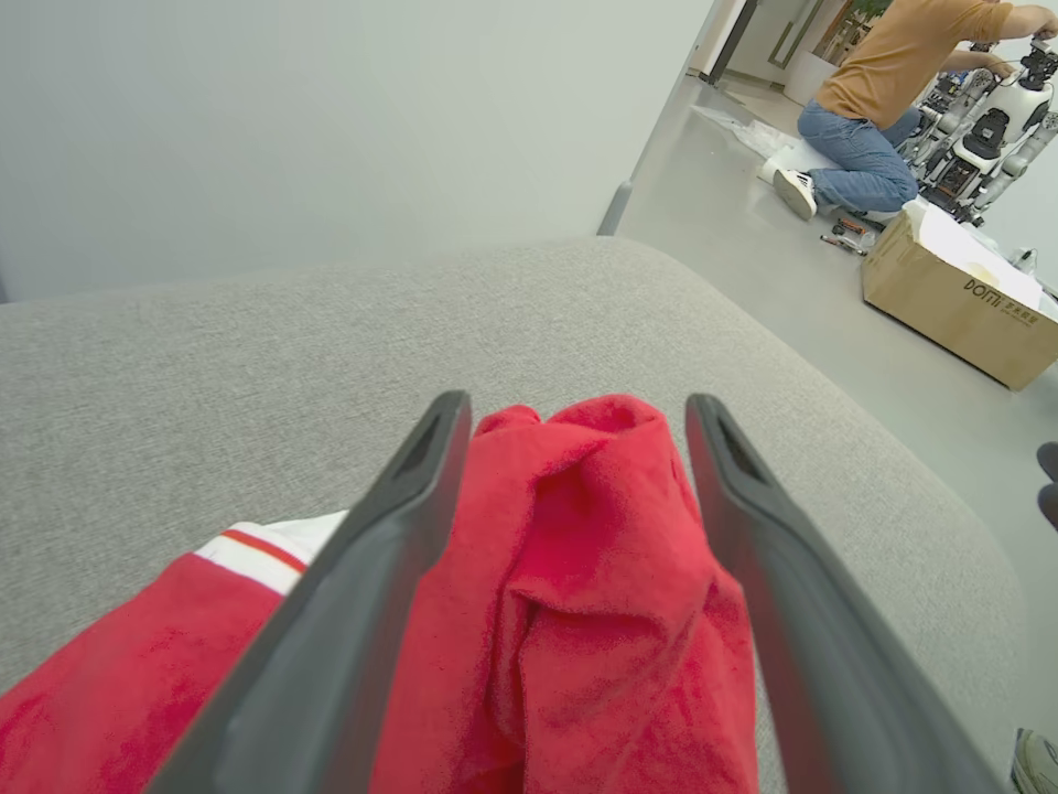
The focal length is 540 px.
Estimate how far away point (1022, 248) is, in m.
2.925
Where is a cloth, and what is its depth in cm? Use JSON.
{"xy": [872, 185], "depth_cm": 219.8}
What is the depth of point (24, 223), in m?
0.465
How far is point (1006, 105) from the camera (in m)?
2.116
